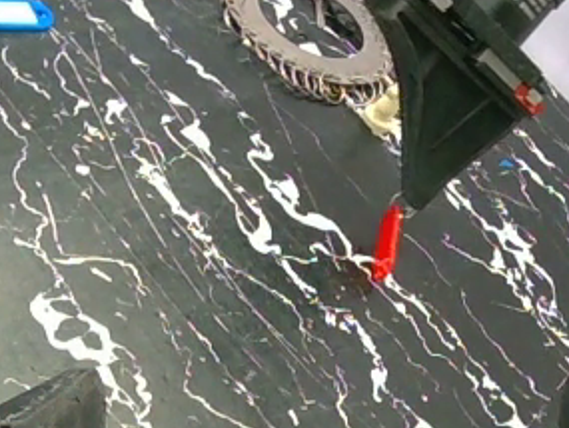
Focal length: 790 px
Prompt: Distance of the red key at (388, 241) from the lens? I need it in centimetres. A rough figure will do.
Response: 48 centimeters

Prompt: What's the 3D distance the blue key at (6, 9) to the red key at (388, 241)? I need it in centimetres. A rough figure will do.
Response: 25 centimeters

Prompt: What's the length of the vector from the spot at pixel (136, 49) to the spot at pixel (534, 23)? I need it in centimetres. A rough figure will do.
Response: 24 centimeters

